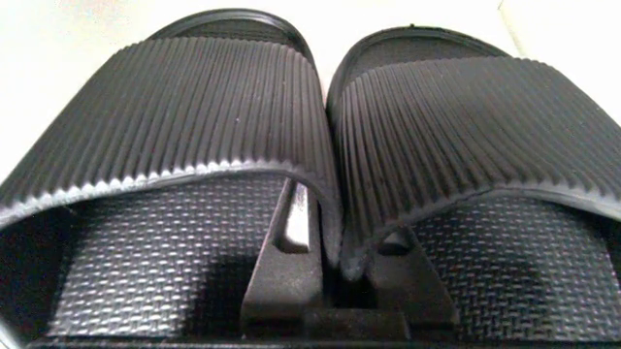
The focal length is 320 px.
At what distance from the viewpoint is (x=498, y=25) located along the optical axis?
0.22m

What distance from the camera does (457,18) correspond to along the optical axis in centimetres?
22.3

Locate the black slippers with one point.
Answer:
[194, 107]
